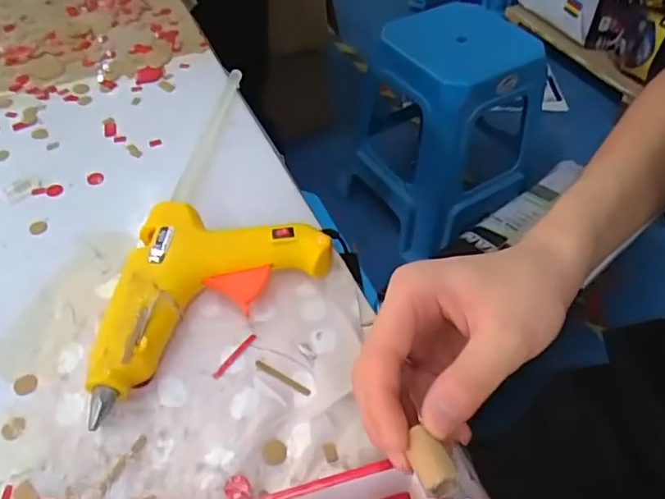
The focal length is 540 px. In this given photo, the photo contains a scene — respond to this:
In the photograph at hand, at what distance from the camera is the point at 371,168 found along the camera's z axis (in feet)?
4.432

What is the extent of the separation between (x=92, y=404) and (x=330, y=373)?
0.469 feet

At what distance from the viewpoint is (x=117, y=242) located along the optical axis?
0.423 meters

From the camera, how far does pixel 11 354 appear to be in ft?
1.191

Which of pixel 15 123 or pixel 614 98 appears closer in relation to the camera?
pixel 15 123

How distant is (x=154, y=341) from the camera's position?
13.38 inches

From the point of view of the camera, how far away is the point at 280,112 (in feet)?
5.541

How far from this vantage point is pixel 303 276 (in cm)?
40.0

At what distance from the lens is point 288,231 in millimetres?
391

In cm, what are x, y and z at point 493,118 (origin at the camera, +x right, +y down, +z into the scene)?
(38.8, -31.6, 130.7)

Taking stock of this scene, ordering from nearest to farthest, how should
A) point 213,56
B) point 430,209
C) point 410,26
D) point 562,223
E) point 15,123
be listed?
point 562,223
point 15,123
point 213,56
point 410,26
point 430,209

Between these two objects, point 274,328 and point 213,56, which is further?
point 213,56

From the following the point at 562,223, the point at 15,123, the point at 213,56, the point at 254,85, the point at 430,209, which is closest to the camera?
the point at 562,223

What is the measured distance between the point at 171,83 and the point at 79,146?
122 mm

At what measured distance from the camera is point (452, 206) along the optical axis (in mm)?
1377

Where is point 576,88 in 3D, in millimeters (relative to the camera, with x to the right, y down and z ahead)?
(727, -479, 1607)

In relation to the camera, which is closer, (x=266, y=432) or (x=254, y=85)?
(x=266, y=432)

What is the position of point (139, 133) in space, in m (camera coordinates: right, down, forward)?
(-0.181, -0.109, 0.511)

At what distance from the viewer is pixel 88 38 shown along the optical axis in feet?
2.045

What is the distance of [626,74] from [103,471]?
1.845m

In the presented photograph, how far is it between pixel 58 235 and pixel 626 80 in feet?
5.732

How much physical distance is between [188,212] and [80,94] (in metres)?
0.249
